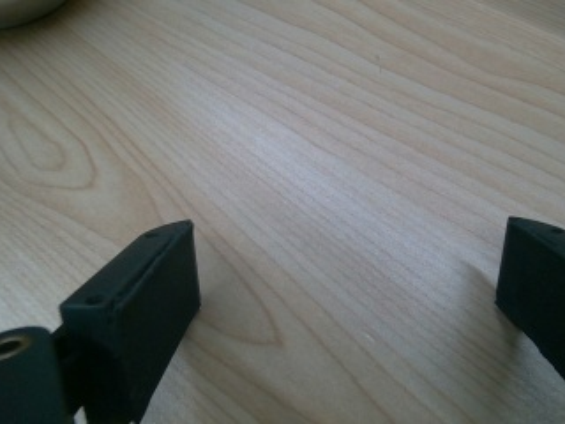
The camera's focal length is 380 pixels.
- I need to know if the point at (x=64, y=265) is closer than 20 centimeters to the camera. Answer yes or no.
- yes
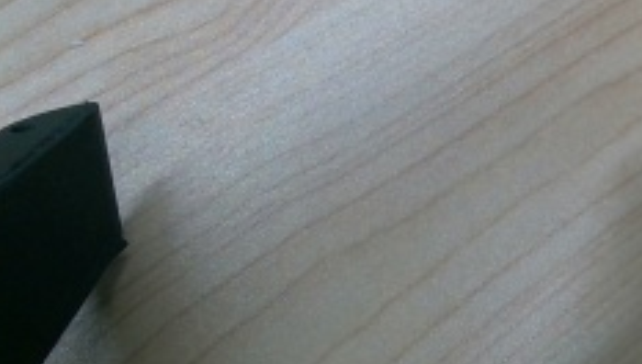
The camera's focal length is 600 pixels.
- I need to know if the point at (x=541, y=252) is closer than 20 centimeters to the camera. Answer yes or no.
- yes
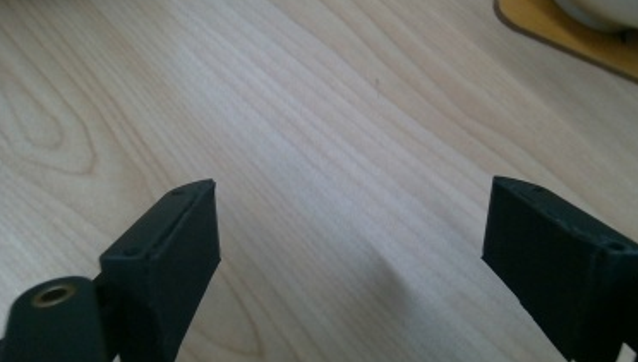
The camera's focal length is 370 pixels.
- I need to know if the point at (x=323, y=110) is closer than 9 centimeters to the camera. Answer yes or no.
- no
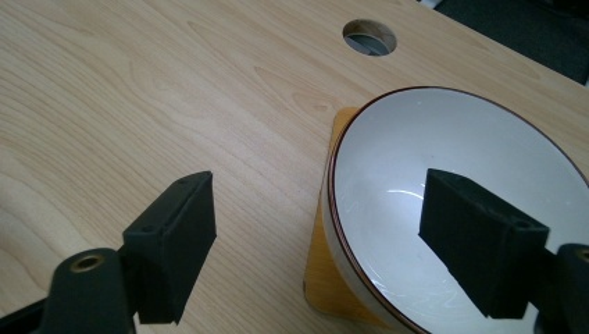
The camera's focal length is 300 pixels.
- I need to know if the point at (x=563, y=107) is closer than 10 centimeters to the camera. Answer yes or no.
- no
